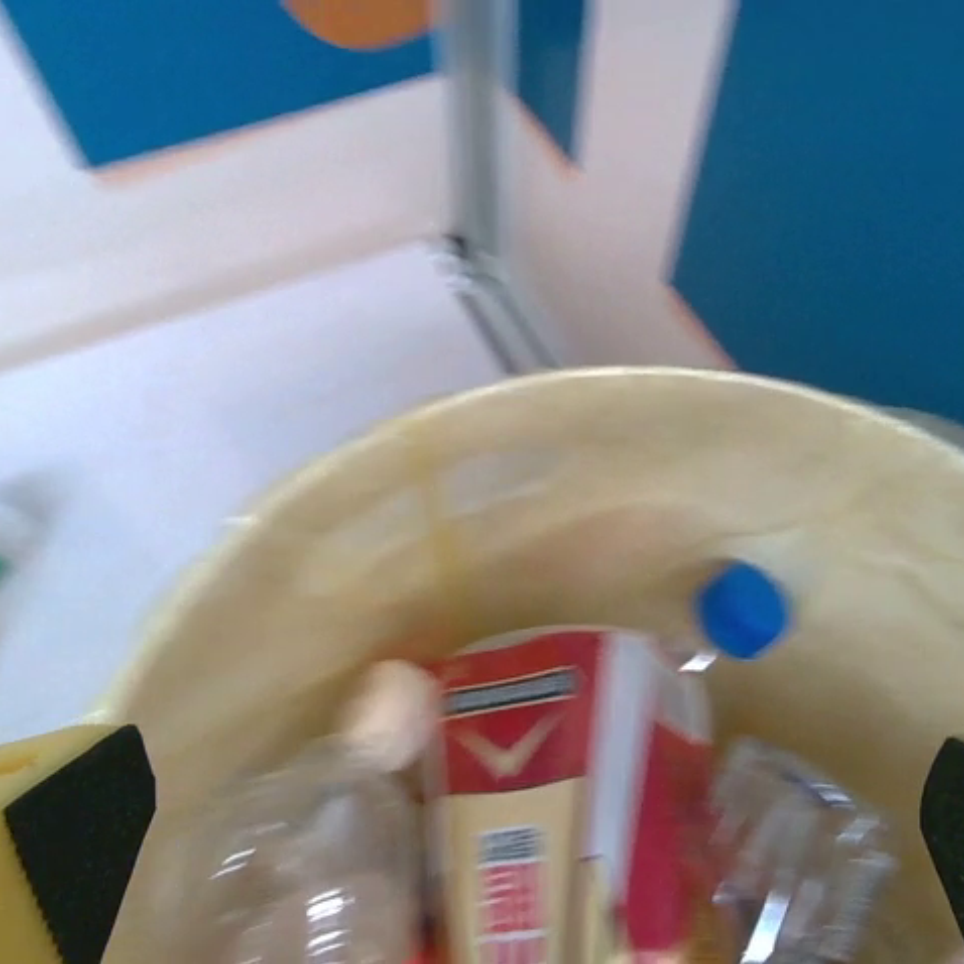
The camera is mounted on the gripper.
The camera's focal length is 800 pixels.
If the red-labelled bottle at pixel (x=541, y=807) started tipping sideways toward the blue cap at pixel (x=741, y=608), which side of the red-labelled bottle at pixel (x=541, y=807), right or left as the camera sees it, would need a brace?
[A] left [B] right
[B] right
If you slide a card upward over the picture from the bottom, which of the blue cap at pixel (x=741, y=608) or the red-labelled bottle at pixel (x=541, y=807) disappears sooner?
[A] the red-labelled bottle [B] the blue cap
[A] the red-labelled bottle
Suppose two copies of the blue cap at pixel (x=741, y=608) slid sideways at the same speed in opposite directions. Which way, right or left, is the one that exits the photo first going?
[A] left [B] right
[B] right
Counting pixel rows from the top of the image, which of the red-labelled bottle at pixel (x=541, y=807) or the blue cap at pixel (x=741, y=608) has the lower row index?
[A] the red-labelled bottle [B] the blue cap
[B] the blue cap
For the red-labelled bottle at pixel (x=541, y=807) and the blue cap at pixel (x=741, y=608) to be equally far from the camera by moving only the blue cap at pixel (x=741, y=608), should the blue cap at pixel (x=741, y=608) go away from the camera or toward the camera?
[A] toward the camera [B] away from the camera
[A] toward the camera
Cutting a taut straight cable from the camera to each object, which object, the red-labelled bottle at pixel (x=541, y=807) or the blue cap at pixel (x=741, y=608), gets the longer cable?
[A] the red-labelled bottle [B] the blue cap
[B] the blue cap
